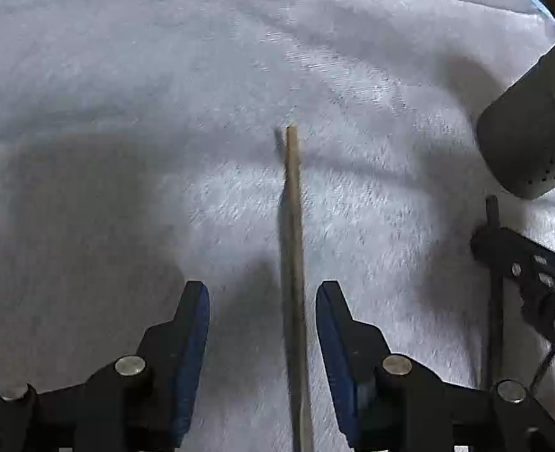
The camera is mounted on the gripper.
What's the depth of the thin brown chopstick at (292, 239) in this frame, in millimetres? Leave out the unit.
172
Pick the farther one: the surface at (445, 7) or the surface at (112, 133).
surface at (445, 7)
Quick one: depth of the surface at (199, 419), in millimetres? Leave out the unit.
136
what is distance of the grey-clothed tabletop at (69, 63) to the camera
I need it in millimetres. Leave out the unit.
167
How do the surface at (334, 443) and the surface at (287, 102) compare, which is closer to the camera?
surface at (334, 443)
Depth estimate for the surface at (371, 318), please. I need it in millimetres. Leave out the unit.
171
